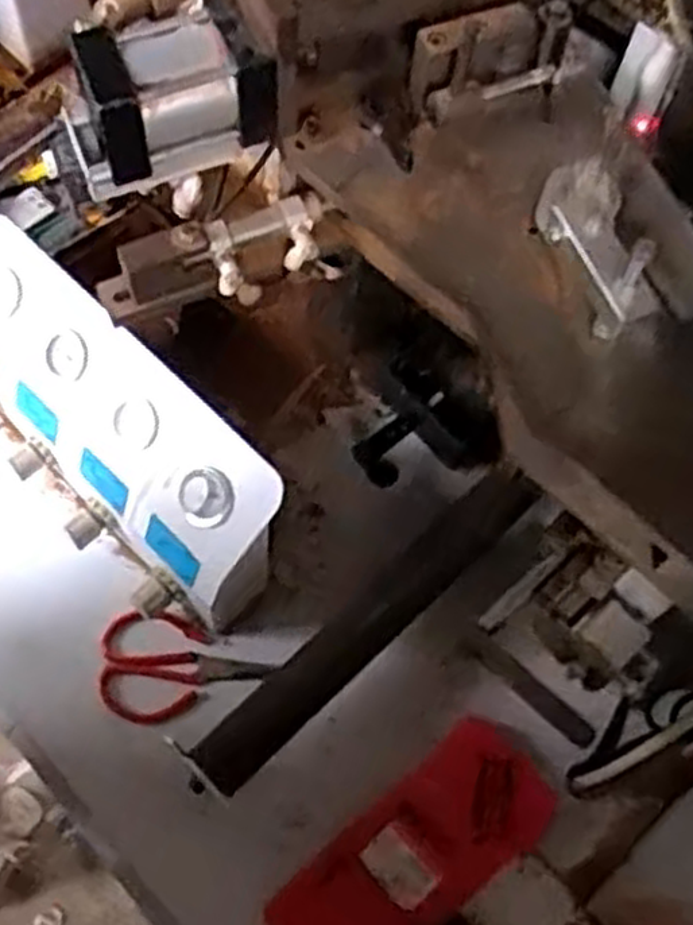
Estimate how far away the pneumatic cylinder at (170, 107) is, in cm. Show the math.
Endpoints: (64, 117), (276, 117)
Physical size ~ 14.5 cm
Size in the image = 276 - 64 = 212 px
Focal length ~ 970 px
Depth = focal length * physical size / size in the image = 970 * 14.5 / 212 = 66.3 cm
